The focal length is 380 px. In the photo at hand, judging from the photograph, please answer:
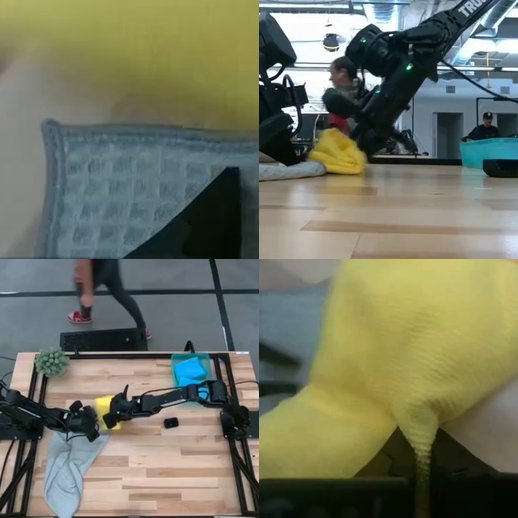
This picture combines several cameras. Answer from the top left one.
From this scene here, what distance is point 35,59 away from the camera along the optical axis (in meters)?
0.139

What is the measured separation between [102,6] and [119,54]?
0.050ft

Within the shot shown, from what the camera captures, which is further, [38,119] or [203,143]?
[38,119]

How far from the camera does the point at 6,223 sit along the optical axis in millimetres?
125

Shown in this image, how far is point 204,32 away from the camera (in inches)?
4.14

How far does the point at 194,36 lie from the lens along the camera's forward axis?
106 mm

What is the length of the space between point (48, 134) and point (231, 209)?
0.235 feet

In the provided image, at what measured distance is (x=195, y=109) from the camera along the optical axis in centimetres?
11.3

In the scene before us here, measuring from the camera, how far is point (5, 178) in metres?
0.129

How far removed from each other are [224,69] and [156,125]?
1.11 inches

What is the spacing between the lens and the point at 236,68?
102 millimetres

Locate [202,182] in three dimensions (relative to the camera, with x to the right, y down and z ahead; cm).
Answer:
(2.1, 1.5, 10.9)

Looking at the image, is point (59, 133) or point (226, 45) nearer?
point (226, 45)

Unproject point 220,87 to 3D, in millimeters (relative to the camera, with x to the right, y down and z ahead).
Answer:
(25, -12, 103)

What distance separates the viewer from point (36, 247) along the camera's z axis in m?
0.120

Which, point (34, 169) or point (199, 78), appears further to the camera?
point (34, 169)

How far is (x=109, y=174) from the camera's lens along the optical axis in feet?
0.390

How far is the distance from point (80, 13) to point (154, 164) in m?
0.050

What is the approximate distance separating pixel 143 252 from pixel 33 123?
8.0cm

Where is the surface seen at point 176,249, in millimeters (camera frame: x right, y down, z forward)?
(8, 19, 62)

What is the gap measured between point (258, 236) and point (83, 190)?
0.174 feet
